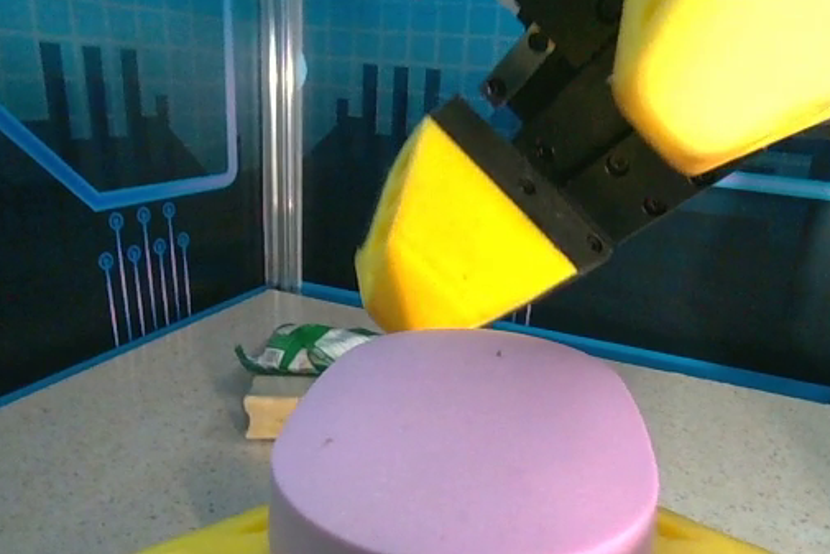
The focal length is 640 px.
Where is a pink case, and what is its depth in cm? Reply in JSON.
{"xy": [465, 475], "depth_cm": 5.9}
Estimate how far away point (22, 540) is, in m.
0.394
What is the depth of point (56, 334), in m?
0.624
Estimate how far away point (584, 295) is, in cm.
80.0
